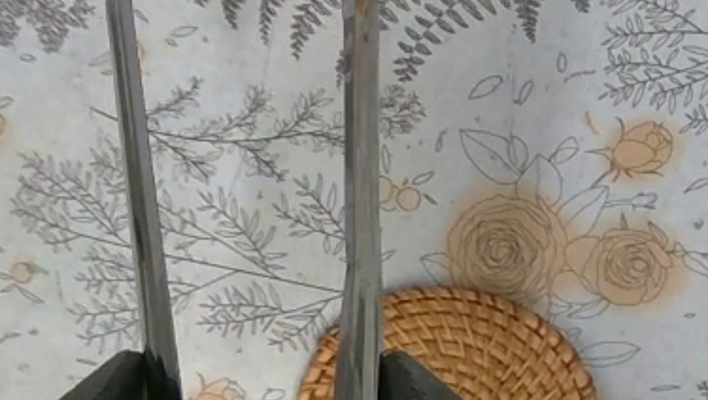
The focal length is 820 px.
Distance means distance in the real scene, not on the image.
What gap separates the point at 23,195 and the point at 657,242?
23.0 centimetres

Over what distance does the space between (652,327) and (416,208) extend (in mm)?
89

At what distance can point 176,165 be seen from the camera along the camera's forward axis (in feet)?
0.980

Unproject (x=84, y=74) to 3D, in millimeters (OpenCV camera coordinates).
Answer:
(-102, -47, 302)

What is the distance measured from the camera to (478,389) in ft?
0.937

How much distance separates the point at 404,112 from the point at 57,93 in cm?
13.0

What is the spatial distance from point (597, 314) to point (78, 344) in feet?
0.622

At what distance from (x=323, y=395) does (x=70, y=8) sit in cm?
17.1

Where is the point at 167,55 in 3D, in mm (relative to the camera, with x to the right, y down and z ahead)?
(-69, -53, 300)

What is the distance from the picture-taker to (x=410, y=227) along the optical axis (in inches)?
11.51

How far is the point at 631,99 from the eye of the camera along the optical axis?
0.288 m

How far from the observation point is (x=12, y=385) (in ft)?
0.993

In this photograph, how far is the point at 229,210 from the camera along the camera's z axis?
0.975 ft

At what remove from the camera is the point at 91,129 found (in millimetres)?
301

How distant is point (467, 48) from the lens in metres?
0.292

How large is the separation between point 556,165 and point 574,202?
1.4cm

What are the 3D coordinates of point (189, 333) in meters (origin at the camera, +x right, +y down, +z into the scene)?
(-0.062, 0.050, 0.298)

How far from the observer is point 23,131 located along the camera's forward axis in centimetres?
30.3
